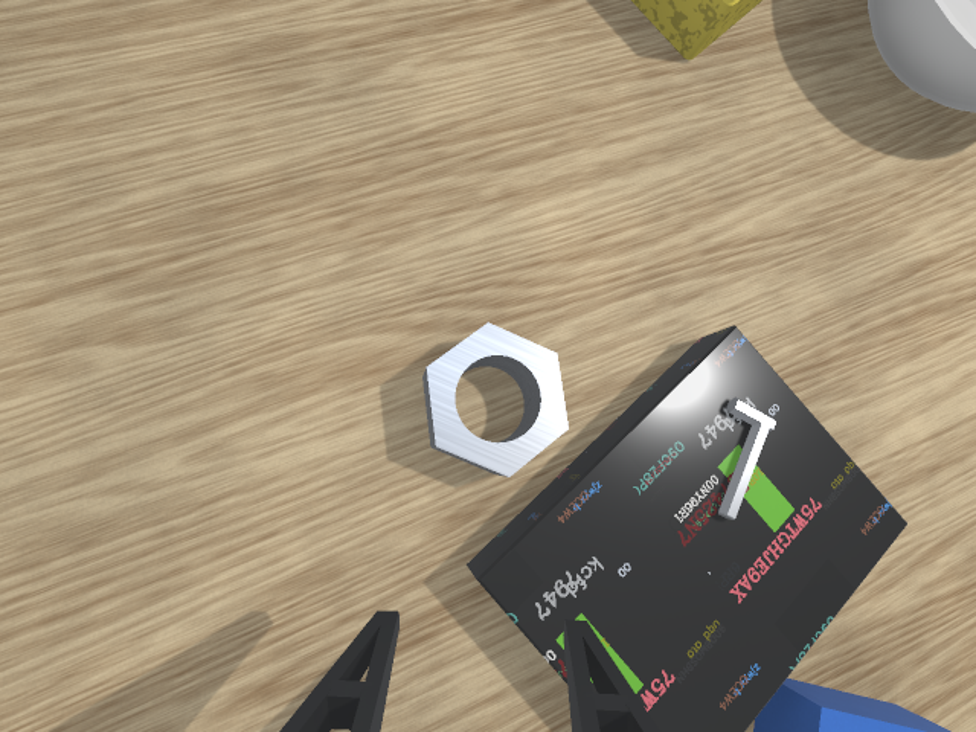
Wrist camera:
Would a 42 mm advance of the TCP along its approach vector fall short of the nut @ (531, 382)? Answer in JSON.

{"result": true}

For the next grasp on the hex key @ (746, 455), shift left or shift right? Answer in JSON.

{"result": "right"}

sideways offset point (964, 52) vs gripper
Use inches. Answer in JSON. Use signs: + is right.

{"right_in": 6.2}

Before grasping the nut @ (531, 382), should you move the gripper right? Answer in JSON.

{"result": true}

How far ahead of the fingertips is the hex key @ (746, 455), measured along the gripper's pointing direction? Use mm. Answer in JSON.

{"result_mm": 57}

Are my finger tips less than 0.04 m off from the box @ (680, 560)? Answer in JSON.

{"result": false}

